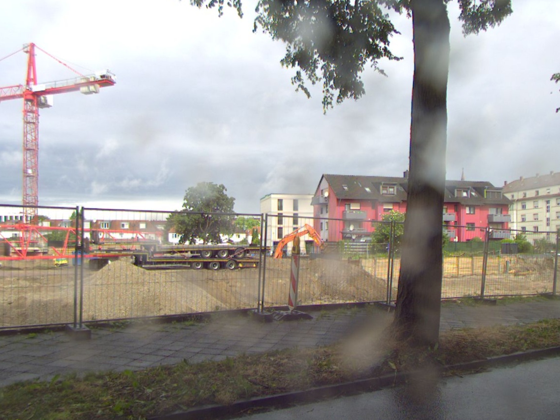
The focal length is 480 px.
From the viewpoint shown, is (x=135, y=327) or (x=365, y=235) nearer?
(x=135, y=327)

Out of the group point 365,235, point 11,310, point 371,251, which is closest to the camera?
point 11,310

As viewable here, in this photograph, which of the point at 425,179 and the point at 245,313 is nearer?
the point at 425,179

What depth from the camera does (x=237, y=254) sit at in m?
37.9

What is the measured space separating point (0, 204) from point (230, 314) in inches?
172

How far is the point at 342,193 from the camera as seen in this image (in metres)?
78.6

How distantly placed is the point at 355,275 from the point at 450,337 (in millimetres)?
33149

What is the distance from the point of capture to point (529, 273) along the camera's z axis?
58.0 metres

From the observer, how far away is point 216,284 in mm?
34214

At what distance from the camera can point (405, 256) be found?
22.5 ft

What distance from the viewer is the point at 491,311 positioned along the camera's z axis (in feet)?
35.2

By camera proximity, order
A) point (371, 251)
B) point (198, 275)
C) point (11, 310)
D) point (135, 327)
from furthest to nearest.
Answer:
point (371, 251) > point (198, 275) > point (11, 310) > point (135, 327)

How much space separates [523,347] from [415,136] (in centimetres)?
352

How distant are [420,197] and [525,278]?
54.5 metres

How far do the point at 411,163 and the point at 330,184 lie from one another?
7390cm

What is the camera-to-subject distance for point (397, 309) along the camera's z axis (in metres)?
6.83

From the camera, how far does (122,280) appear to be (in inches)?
777

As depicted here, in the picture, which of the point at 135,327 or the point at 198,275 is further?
the point at 198,275

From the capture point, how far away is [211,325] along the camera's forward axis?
8.30 m

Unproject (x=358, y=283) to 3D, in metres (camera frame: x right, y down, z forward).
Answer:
(6.34, 5.71, 39.12)

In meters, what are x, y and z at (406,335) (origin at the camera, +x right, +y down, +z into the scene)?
(1.77, 1.70, 6.73)

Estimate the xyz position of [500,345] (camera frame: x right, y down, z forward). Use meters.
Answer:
(3.31, 1.96, 7.25)

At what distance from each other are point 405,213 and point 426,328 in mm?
1573
